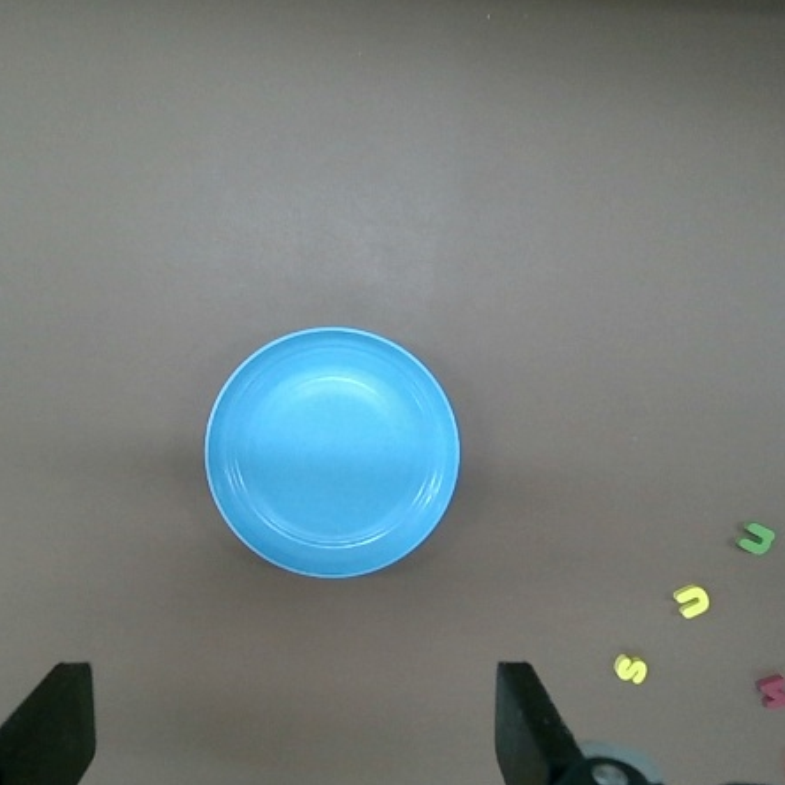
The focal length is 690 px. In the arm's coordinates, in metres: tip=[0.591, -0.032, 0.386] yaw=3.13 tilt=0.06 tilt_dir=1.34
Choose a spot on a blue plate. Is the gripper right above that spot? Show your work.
Blue plate: pixel (331, 441)
Going straight down, the gripper lands at: (333, 423)
Offset right in the image ≈ -0.002 m
Offset up in the image ≈ -0.014 m
Image right, in the arm's axes = (cos(yaw), sin(yaw)) = (cos(3.13), sin(3.13)) = (-1.000, 0.012)
Image up, in the arm's axes = (-sin(yaw), cos(yaw)) = (-0.012, -1.000)
Move = offset right * image right + offset up * image up = -0.002 * (-1.000, 0.012) + (-0.014) * (-0.012, -1.000) = (0.002, 0.014) m
Goal = tip + move = (0.591, -0.032) + (0.002, 0.014) = (0.593, -0.018) m
Length of the move = sqrt(0.002^2 + 0.014^2) = 0.014 m
Lined up (within 0.02 m)? 0.014 < 0.02, so yes
